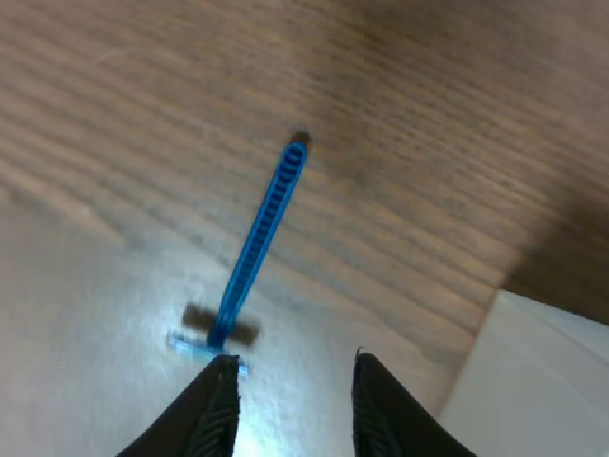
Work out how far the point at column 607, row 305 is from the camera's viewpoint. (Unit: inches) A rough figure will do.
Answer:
8 inches
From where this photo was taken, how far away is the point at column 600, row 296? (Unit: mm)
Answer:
213 millimeters
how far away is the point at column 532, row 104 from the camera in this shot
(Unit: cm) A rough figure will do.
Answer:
20 centimeters
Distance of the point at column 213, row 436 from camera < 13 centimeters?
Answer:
Yes
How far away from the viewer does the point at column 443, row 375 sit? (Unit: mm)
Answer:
219 millimeters
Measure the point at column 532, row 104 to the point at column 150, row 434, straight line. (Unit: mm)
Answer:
206 millimeters
